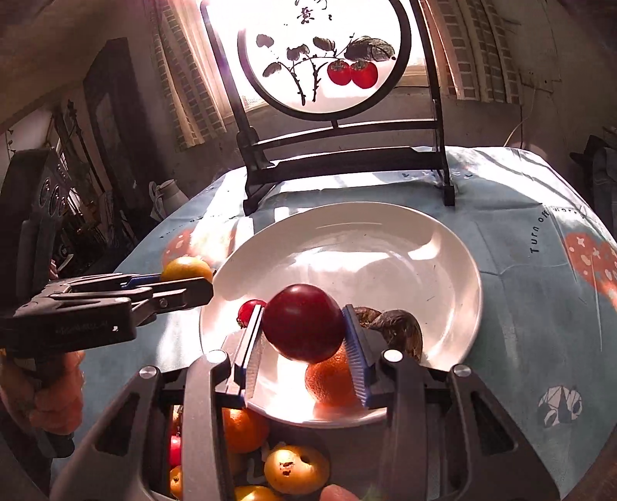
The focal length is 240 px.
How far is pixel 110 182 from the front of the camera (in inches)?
53.70

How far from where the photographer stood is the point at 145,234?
1594 mm

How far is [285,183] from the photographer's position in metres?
0.49

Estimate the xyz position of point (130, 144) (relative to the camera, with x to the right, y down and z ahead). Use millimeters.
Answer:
(-1139, -695, 1113)

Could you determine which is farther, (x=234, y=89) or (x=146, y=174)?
(x=146, y=174)

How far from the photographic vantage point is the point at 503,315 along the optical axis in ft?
0.47

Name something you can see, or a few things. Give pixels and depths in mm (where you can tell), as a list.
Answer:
- small red fruit (248, 310)
- dark red plum (304, 328): 96 mm
- brown fruit (401, 328): 135 mm

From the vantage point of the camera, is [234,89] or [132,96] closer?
[234,89]

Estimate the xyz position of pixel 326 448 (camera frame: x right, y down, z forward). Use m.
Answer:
(0.014, 0.134, 0.119)

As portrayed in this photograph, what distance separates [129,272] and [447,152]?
2.269ft

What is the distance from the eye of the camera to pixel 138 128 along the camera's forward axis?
110.7cm

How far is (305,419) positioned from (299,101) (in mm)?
427

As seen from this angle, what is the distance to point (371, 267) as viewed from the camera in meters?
0.24

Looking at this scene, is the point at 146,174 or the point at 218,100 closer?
the point at 218,100

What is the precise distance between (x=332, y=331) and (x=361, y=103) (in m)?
0.34

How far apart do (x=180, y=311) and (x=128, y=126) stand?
1.54 meters

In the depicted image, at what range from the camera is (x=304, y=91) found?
1.091ft

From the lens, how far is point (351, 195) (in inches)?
14.82
